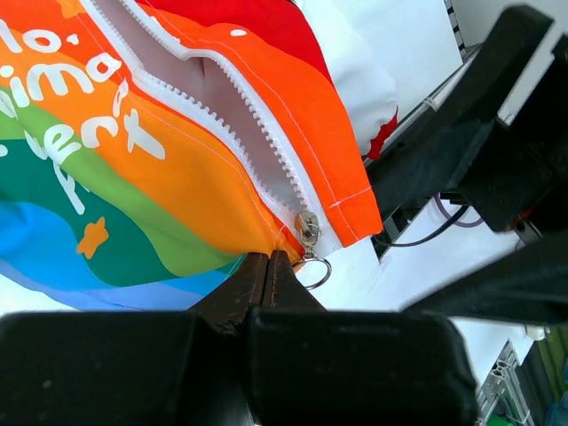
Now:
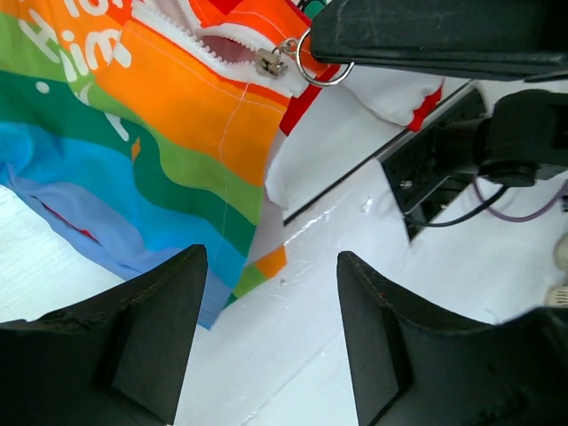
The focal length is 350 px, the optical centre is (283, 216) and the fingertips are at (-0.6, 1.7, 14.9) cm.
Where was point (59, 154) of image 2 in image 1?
[15, 219]
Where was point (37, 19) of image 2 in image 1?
out of view
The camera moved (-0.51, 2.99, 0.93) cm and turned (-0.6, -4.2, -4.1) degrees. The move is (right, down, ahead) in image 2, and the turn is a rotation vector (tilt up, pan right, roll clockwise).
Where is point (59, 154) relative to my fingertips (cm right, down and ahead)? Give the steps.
Match in image 1: (15, 219)
Lens distortion: small
Corrected for the turn = (15, 219) rotated by (0.6, 4.2, 4.1) degrees = (54, 198)
Parallax in y = 198 − 154 = 44 px
Pixels from centre = 198 − 216 = -18 px
Depth = (focal length × move down − pixels from centre × move ahead) / parallax = (350 × 2.99 − (-18) × 0.93) / 44 = (1046.5 − (-16.74)) / 44 = 1063.24 / 44 = 24.2 cm
Right of the camera ≈ -15.7 cm
Down from the camera ≈ -4.3 cm
From the fingertips = (right, down, depth) − fingertips = (-15.7, -4.3, 24.2) − (-0.6, 1.7, 14.9) = (-15.1, -6.0, 9.3) cm
Between the fingers? no
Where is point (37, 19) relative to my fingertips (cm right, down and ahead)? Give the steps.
Match in image 1: out of view, so can't triangulate
Depth ≈ 23.2 cm
Right of the camera ≈ -16.5 cm
Down from the camera ≈ -13.3 cm
From the fingertips = (right, down, depth) − fingertips = (-16.5, -13.3, 23.2) − (-0.6, 1.7, 14.9) = (-15.9, -15.0, 8.3) cm
Between the fingers? no
